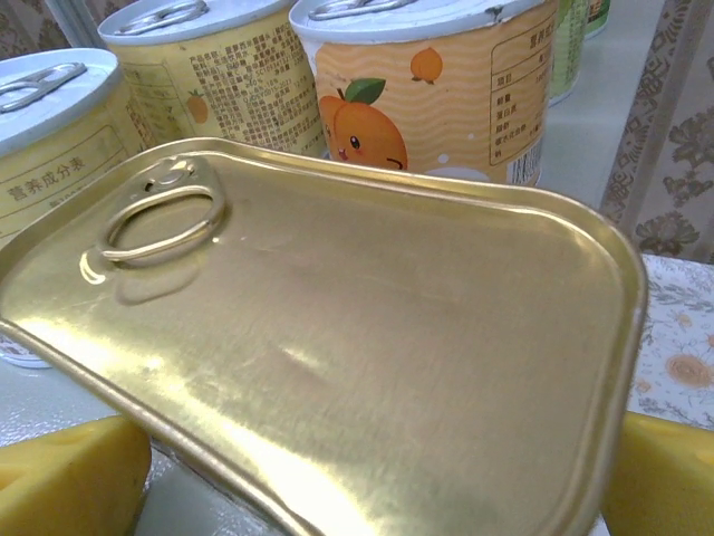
Lining the jaws up with the Spam tin at 296,324 requires a translation of 0.01 m to the left and 0.04 m up.
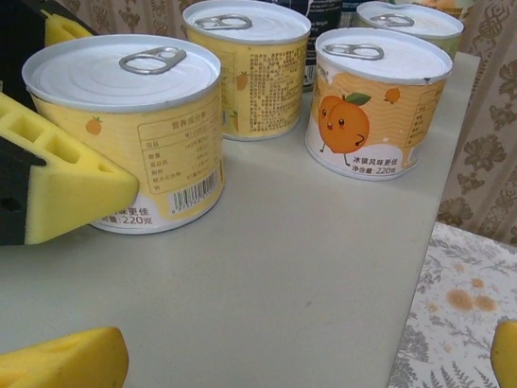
Lining the jaws up with the peach-labelled can at 381,79 requires a translation of 0.04 m to the right and 0.05 m up.
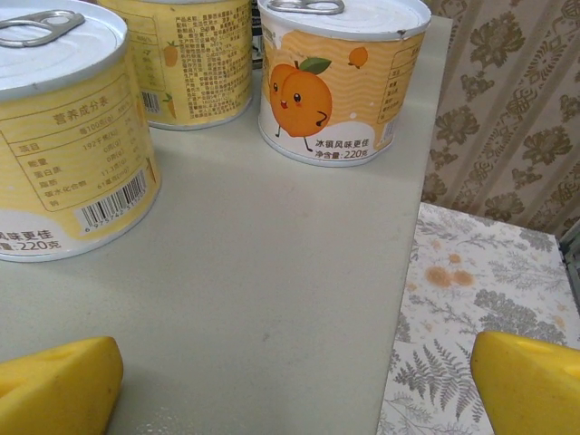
Lining the jaws up with the peach-labelled can at 190,44 requires a translation of 0.05 m to the left and 0.08 m up.
